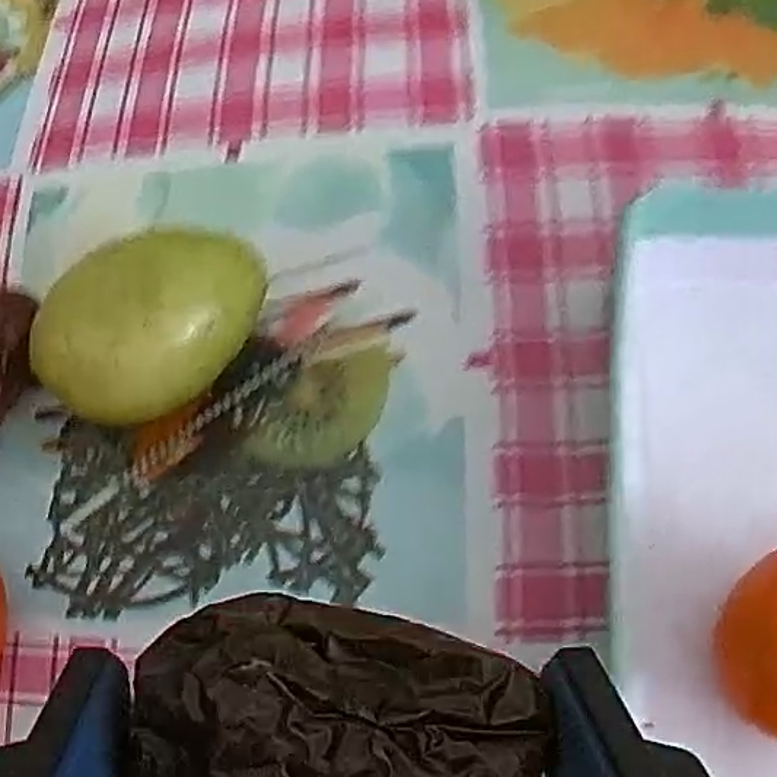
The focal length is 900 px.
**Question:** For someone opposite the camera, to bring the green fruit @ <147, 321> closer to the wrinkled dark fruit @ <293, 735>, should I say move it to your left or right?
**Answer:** Left

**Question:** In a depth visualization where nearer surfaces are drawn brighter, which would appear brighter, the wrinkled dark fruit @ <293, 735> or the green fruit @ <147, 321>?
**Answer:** The wrinkled dark fruit

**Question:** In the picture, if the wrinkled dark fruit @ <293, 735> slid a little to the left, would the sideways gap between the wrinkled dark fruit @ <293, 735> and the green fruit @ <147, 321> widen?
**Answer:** No

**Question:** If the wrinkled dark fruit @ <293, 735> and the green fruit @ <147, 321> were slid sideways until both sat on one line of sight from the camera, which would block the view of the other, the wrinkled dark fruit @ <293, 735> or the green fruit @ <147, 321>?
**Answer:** The wrinkled dark fruit

